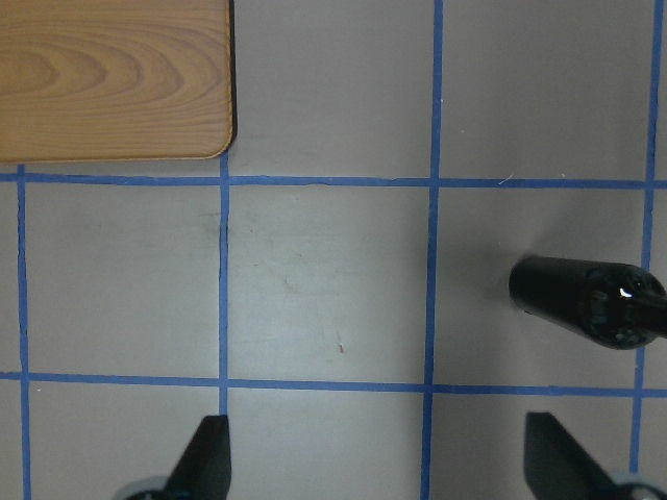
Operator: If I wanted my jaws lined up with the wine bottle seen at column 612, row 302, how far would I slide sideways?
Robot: right by 20 cm
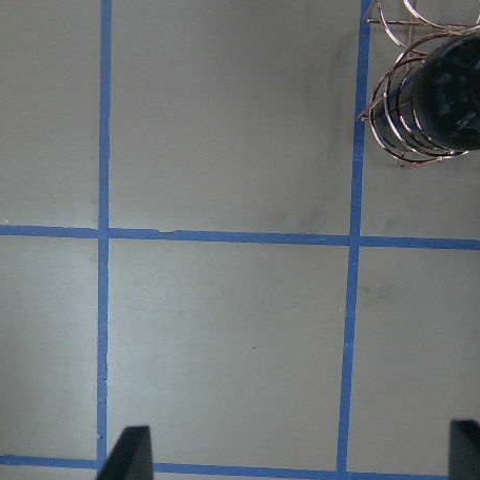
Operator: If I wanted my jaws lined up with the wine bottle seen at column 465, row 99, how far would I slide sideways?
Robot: right by 11 cm
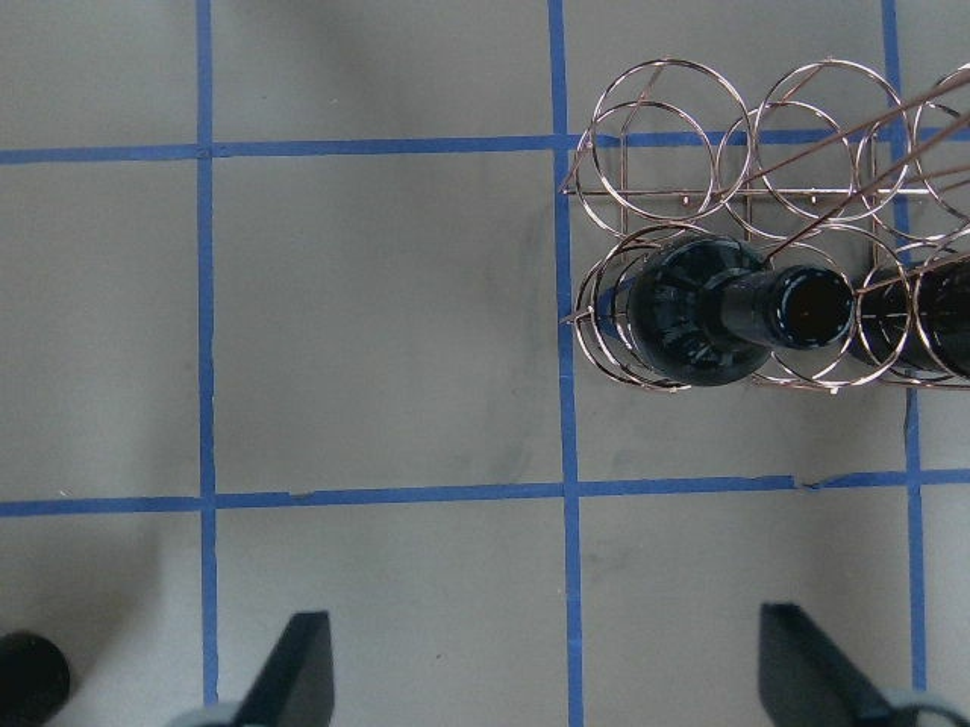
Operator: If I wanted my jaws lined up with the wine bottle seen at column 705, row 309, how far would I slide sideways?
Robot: right by 8 cm
